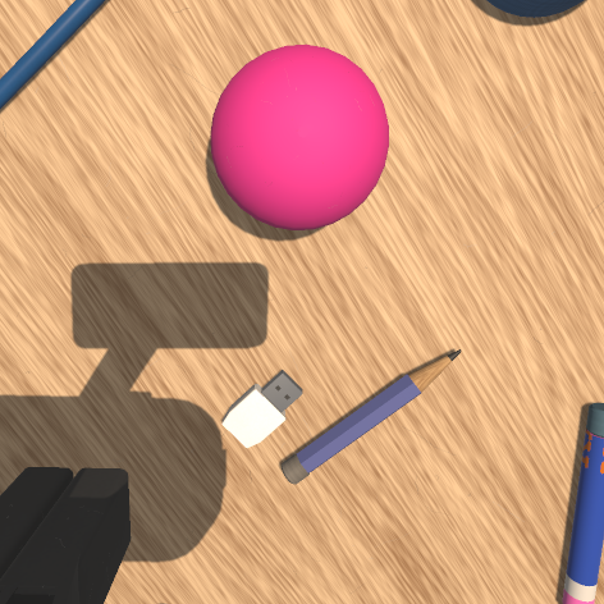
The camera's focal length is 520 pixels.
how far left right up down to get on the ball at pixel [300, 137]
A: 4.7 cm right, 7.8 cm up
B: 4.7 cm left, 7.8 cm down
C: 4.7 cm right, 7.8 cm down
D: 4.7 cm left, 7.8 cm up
A
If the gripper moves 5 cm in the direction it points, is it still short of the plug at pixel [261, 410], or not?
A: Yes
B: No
A
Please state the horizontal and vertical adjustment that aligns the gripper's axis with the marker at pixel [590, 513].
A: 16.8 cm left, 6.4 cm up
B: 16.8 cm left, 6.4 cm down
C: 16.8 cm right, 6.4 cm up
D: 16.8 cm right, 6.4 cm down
D
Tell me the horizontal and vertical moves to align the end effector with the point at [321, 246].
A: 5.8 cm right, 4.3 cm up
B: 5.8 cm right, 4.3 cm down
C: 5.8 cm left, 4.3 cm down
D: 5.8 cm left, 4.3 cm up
A
